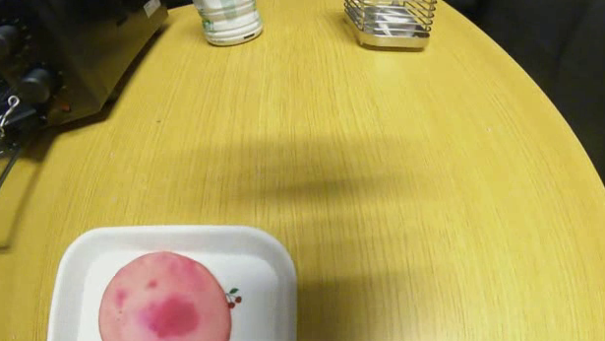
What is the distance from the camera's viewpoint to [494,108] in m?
0.251

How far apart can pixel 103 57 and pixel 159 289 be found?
250 mm

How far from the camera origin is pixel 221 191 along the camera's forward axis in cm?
20.4

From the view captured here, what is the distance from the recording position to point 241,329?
147 millimetres

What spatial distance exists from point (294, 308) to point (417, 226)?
91 mm

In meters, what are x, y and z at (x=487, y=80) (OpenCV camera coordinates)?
(0.182, -0.118, 0.279)

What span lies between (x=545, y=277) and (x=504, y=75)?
246mm

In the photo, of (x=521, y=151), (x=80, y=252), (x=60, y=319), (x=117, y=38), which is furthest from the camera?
(x=117, y=38)

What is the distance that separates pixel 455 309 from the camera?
148 millimetres

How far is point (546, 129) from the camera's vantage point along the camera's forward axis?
0.781 feet

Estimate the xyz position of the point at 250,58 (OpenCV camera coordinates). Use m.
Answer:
(-0.050, -0.133, 0.307)

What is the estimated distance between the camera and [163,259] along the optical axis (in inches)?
6.79

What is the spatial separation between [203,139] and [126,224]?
9.0 cm

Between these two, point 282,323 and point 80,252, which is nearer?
point 282,323

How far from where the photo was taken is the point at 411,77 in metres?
0.275

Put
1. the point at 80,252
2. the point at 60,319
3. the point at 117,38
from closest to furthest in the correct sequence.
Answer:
the point at 60,319, the point at 80,252, the point at 117,38

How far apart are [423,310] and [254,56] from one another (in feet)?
0.963

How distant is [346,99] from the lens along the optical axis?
255 millimetres

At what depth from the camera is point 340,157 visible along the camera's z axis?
216mm

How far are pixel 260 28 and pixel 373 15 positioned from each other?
0.125 metres

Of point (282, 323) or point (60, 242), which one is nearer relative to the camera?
point (282, 323)

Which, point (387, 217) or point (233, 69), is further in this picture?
point (233, 69)

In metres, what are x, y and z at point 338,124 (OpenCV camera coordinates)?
(0.026, -0.040, 0.236)
